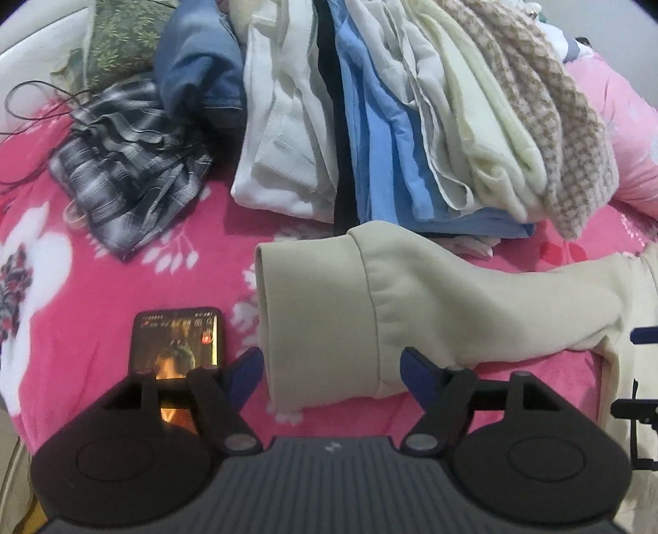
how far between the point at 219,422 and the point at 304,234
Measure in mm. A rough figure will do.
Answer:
226 mm
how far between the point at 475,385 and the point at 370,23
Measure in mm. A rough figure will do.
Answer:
221 mm
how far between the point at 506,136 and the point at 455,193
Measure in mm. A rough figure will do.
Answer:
68 mm
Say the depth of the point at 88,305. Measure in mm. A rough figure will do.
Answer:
213 mm
